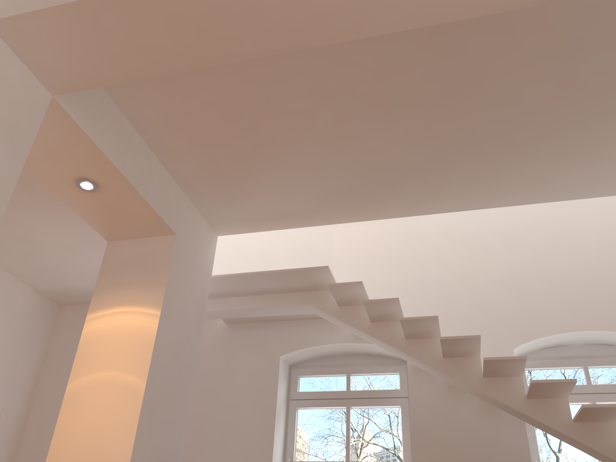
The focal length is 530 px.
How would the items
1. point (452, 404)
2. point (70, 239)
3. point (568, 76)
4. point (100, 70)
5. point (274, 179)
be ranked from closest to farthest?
point (100, 70)
point (568, 76)
point (274, 179)
point (452, 404)
point (70, 239)

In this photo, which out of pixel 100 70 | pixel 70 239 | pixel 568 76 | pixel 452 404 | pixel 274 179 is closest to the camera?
pixel 100 70

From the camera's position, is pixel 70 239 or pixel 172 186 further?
pixel 70 239

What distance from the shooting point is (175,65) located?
2779mm

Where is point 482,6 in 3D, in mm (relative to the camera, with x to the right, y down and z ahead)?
(789, -1012, 2409)

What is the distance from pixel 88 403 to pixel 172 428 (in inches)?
24.9

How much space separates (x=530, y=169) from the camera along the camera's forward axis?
3996mm

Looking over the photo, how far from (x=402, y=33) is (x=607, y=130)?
1655 millimetres

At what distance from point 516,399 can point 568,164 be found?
1.84 m

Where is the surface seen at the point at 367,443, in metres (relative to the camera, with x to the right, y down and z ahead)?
(0.77, 2.75, 6.89)

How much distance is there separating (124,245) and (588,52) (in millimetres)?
3547

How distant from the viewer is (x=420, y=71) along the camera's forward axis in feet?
10.7

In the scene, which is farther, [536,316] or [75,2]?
[536,316]

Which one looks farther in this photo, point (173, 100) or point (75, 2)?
point (173, 100)

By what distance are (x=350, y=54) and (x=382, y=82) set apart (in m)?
0.30

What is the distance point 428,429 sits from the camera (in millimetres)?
4821

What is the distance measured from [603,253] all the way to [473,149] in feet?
7.77

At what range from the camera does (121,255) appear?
4.30 m

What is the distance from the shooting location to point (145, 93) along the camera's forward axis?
3.51 metres

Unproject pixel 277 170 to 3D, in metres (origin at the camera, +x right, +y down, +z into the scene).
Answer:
(-0.24, -0.47, 4.14)

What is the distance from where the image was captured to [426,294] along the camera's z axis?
18.1 ft

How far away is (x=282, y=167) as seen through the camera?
4.11m

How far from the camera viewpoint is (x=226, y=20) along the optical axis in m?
2.53
